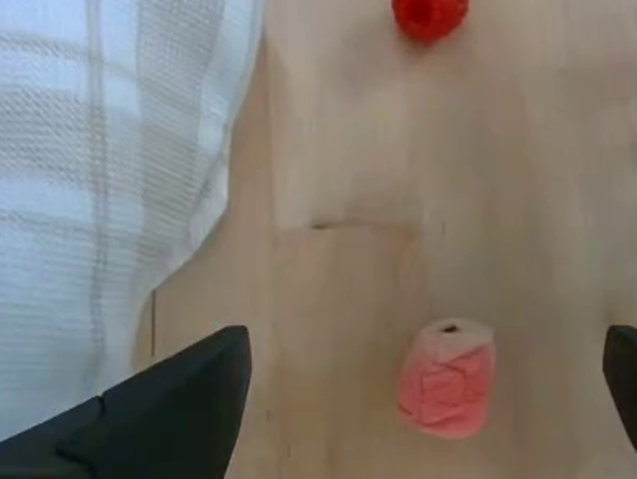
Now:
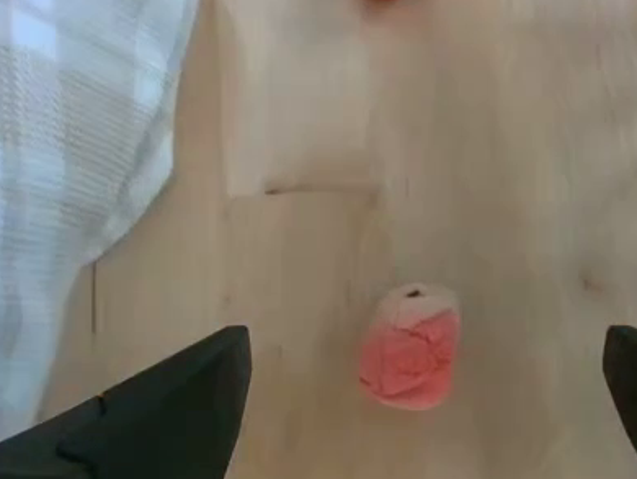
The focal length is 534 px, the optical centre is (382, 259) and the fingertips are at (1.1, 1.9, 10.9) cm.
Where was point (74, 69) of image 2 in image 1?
[152, 122]
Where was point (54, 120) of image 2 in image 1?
[135, 169]
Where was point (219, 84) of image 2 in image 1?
[271, 125]
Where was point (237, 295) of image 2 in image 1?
[283, 324]
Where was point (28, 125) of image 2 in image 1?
[115, 176]
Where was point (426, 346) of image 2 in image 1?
[462, 379]
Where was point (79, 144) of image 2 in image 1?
[153, 189]
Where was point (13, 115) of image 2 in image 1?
[105, 168]
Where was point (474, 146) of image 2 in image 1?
[507, 185]
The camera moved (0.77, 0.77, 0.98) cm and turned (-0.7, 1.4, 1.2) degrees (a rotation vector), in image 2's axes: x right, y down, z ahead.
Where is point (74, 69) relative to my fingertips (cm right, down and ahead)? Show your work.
In image 1: (152, 122)
Lens distortion: small
With the camera's turn undone = (152, 122) rotated by (0.7, -1.4, -1.2) degrees = (133, 119)
Parallax in x = 133 - 74 = 59 px
Pixels from centre = 133 - 382 = -249 px
Depth = (focal length · move right - pixels from centre · move ahead) / parallax = (534 · 0.77 - (-249) · 0.98) / 59 = (411.18 - (-244.02)) / 59 = 655.2 / 59 = 11.1 cm
Right of the camera = (x - centre x) · depth / focal length = (74 - 382) · 11.1 / 534 = -6.4 cm
Down from the camera = (y - centre y) · depth / focal length = (69 - 259) · 11.1 / 534 = -3.9 cm
Offset = (right, down, depth) - fingertips = (-6.4, -3.9, 11.1) - (1.1, 1.9, 10.9) = (-7.5, -5.8, 0.2) cm
Would closing now pinch that exact spot? no
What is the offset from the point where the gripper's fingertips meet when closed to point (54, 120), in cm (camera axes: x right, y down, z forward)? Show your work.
In image 1: (135, 169)
Lens distortion: small
With the camera's turn undone = (135, 169) rotated by (0.7, -1.4, -1.2) degrees = (117, 167)
Parallax in x = 117 - 54 = 63 px
Pixels from centre = 117 - 382 = -265 px
Depth = (focal length · move right - pixels from centre · move ahead) / parallax = (534 · 0.77 - (-265) · 0.98) / 63 = (411.18 - (-259.7)) / 63 = 670.88 / 63 = 10.6 cm
Right of the camera = (x - centre x) · depth / focal length = (54 - 382) · 10.6 / 534 = -6.5 cm
Down from the camera = (y - centre y) · depth / focal length = (120 - 259) · 10.6 / 534 = -2.8 cm
Offset = (right, down, depth) - fingertips = (-6.5, -2.8, 10.6) - (1.1, 1.9, 10.9) = (-7.6, -4.7, -0.3) cm
Would closing now pinch that exact spot? no
